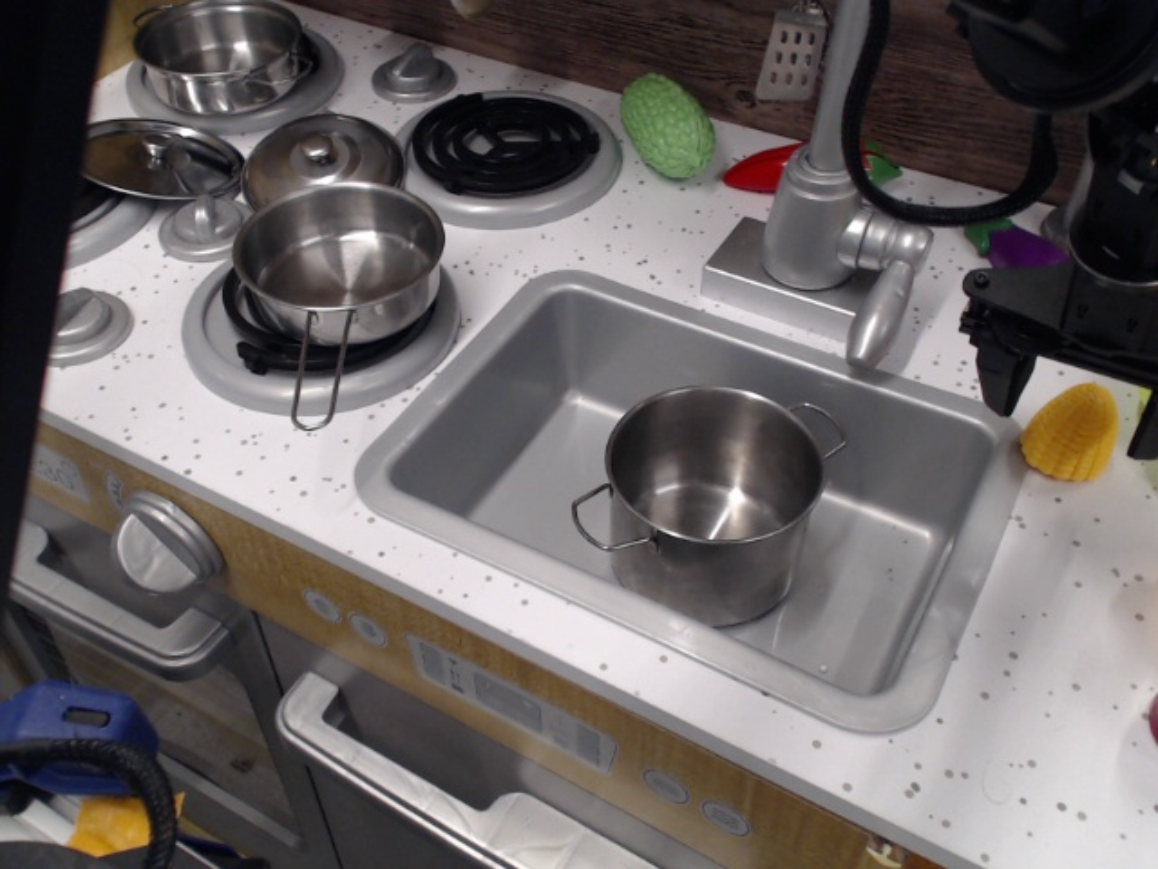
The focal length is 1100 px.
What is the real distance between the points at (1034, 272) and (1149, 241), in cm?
7.3
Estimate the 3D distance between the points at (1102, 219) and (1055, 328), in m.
0.057
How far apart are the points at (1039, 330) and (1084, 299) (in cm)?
4.1
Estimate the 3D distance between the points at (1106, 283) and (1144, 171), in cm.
4.0
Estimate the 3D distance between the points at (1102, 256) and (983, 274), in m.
0.062
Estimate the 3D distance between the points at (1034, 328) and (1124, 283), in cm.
7.0
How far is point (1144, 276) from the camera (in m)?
0.342
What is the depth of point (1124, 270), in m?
0.344
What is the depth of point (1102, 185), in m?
0.335
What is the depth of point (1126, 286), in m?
0.344
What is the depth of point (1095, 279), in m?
0.350
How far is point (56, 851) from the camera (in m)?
0.258
